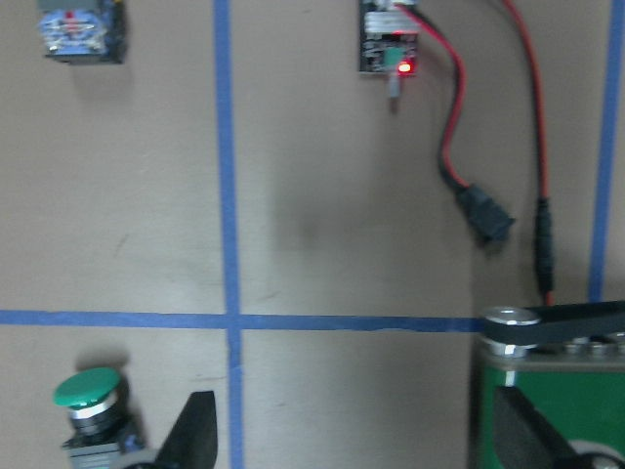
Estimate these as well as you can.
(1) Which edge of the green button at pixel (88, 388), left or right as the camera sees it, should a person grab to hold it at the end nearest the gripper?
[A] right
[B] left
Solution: A
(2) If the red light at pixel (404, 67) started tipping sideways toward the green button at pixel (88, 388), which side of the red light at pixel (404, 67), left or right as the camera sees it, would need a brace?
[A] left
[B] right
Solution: A
